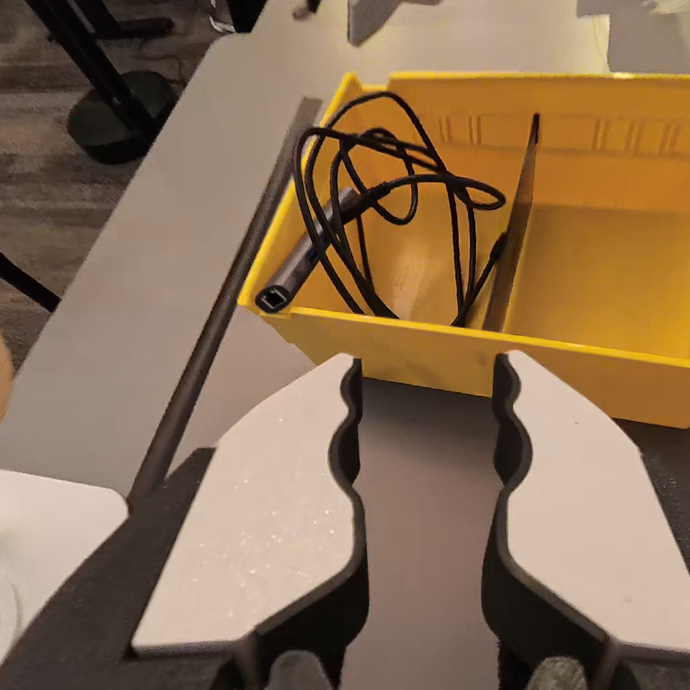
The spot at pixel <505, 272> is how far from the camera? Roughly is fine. About 13 inches
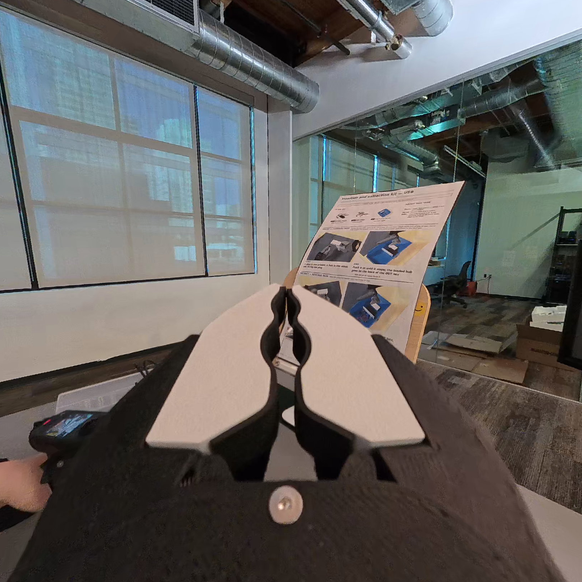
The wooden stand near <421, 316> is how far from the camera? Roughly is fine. About 18 inches
